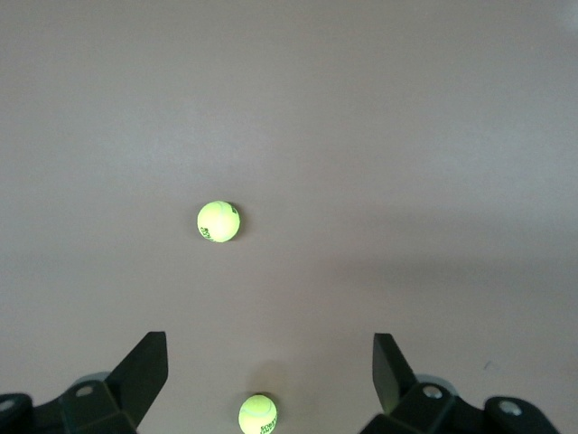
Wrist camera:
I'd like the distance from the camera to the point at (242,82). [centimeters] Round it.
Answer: 58 centimeters.
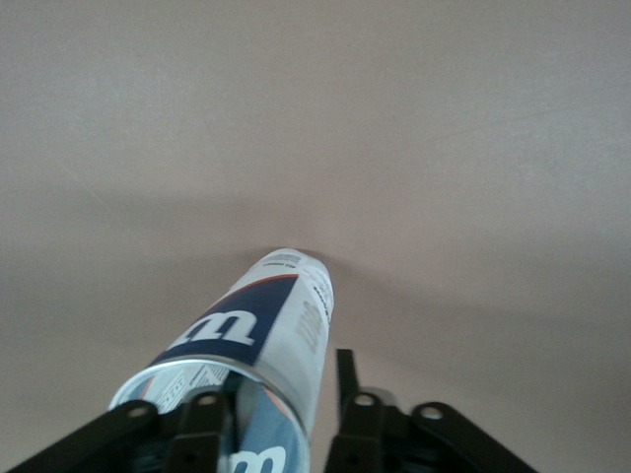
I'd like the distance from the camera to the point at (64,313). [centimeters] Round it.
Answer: 37 centimeters.
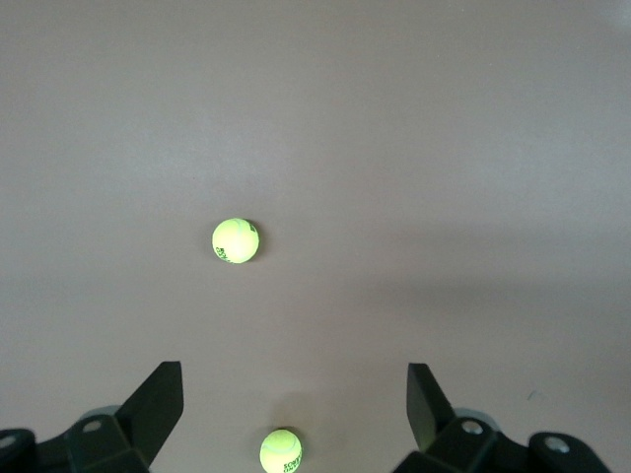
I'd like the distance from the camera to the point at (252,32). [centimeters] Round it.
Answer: 57 centimeters.
